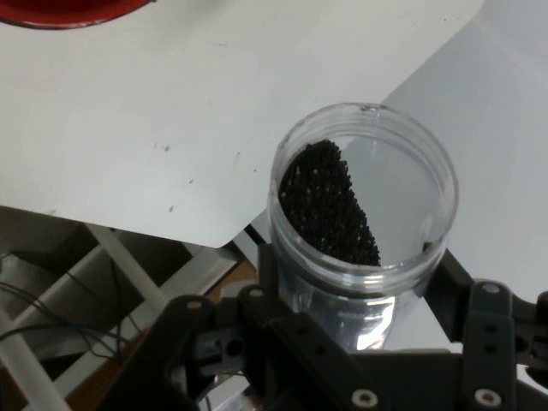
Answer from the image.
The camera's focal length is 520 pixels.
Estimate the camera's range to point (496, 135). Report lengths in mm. 1031 mm
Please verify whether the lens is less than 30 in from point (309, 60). yes
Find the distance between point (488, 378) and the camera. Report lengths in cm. 10.2 cm
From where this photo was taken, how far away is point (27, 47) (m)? 0.304 m
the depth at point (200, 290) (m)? 1.299 m
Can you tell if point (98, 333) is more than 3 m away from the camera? no
